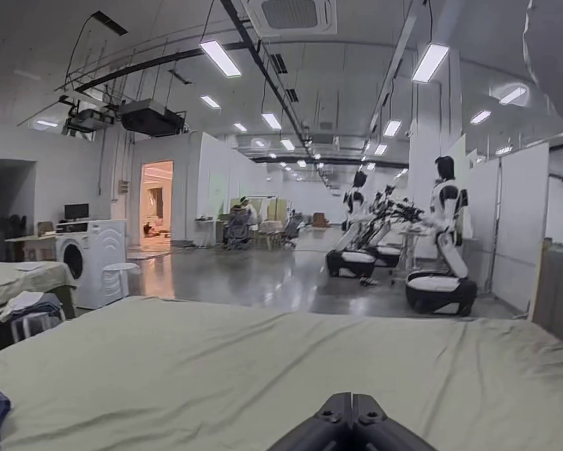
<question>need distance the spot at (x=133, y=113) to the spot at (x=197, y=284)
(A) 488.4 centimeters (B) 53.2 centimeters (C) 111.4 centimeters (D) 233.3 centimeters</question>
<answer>A</answer>
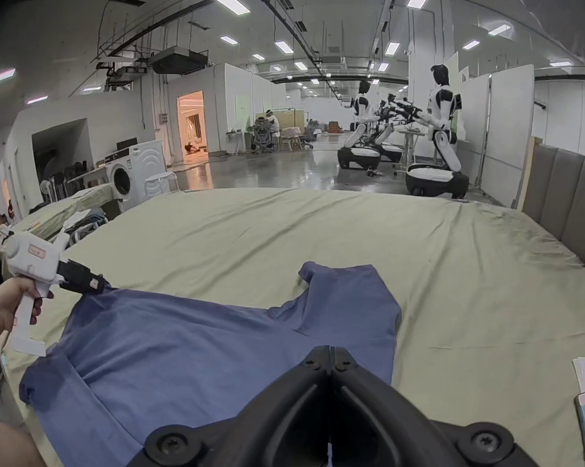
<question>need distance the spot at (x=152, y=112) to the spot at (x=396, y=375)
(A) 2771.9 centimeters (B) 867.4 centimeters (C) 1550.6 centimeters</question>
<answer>B</answer>
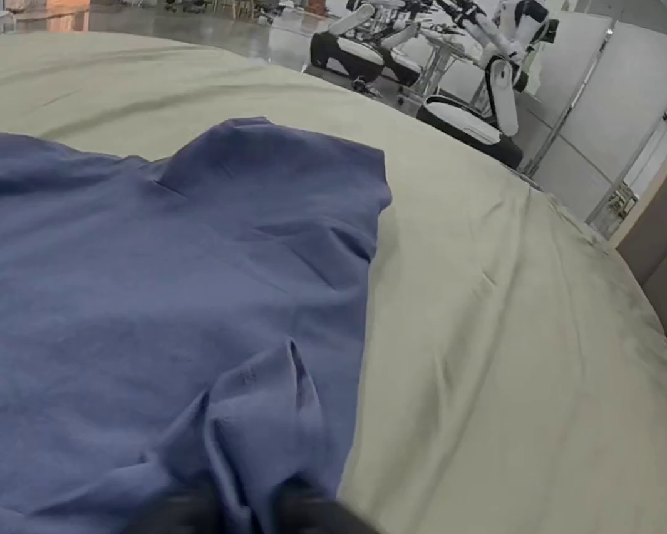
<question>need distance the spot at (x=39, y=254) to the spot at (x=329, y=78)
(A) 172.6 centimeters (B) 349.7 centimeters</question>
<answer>B</answer>
